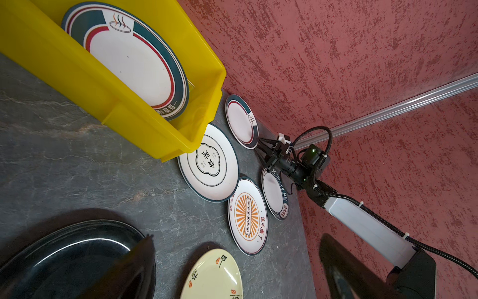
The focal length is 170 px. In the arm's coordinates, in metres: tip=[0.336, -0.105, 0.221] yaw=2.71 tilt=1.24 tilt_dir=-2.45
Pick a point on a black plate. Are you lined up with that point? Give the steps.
Black plate: at (63, 263)
Where the gripper would land, going straight down: (102, 254)
Error right in the picture ~ -0.033 m
Error up in the picture ~ -0.007 m
Picture right, in the arm's axes = (cos(yaw), sin(yaw)) = (cos(2.71), sin(2.71)) = (-0.908, 0.418)
Picture up, in the arm's axes = (-sin(yaw), cos(yaw)) = (-0.418, -0.908)
Move = error right * picture right + error up * picture up = -0.033 * (-0.908, 0.418) + (-0.007) * (-0.418, -0.908) = (0.033, -0.007) m
New position = tip + move = (0.336, -0.105) + (0.033, -0.007) = (0.369, -0.112) m
Distance to move = sqrt(0.033**2 + (-0.007)**2) = 0.034 m
Lined up (within 0.02 m)? 0.034 >= 0.02, so no
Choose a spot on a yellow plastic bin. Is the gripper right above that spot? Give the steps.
Yellow plastic bin: at (113, 102)
Where the gripper would land, going straight down: (102, 254)
Error right in the picture ~ -0.061 m, after correcting for the viewing angle (in raw pixels, the point is right of the landing spot)
Error up in the picture ~ 0.148 m
Picture right, in the arm's axes = (cos(yaw), sin(yaw)) = (cos(2.71), sin(2.71)) = (-0.908, 0.418)
Picture up, in the arm's axes = (-sin(yaw), cos(yaw)) = (-0.418, -0.908)
Move = error right * picture right + error up * picture up = -0.061 * (-0.908, 0.418) + 0.148 * (-0.418, -0.908) = (-0.006, -0.160) m
New position = tip + move = (0.336, -0.105) + (-0.006, -0.160) = (0.330, -0.265) m
Distance to move = sqrt((-0.006)**2 + (-0.160)**2) = 0.160 m
Lined up (within 0.02 m)? 0.160 >= 0.02, so no
